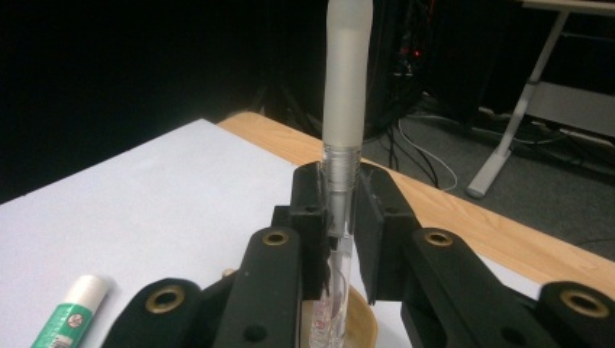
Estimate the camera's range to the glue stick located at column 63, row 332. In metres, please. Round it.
0.22 metres
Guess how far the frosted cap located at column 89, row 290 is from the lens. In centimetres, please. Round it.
24 centimetres
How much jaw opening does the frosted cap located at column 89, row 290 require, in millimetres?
24 millimetres
